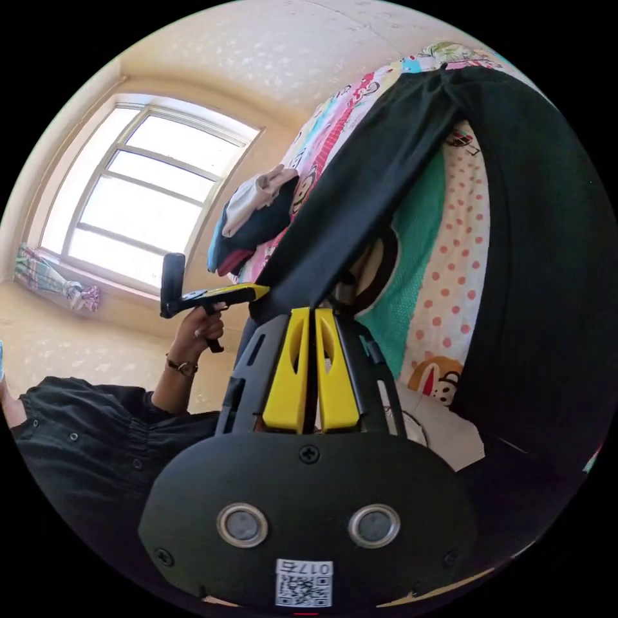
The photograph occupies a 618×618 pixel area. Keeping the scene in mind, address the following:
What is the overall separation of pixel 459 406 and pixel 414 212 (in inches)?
9.04

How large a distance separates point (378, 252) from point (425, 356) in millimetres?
141

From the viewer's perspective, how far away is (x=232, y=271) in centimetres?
79.1

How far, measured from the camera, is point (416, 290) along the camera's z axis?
174 mm

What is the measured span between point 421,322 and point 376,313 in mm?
57

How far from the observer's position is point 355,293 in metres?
0.233

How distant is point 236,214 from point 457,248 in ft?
2.063

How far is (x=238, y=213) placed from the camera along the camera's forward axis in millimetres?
530

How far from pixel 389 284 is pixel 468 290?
9.1 centimetres

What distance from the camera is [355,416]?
60 millimetres

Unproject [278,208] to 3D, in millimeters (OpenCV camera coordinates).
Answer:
(-101, -366, 544)

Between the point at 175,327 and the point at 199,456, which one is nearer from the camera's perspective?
the point at 199,456

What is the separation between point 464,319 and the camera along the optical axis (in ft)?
0.420

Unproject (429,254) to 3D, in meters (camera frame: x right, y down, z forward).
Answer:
(0.137, -0.069, 0.170)

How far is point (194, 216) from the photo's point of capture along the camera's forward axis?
131.7cm

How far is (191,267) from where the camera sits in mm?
1333

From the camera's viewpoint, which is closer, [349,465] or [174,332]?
[349,465]

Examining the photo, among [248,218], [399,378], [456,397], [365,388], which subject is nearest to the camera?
[365,388]

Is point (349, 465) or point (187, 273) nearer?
point (349, 465)

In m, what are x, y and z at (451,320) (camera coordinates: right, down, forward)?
(0.136, 0.005, 0.139)

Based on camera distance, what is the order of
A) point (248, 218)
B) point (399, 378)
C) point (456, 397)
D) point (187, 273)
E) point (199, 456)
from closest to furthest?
point (199, 456) → point (456, 397) → point (399, 378) → point (248, 218) → point (187, 273)

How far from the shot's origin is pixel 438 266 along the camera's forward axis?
0.528 feet

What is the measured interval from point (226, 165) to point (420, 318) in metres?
2.083
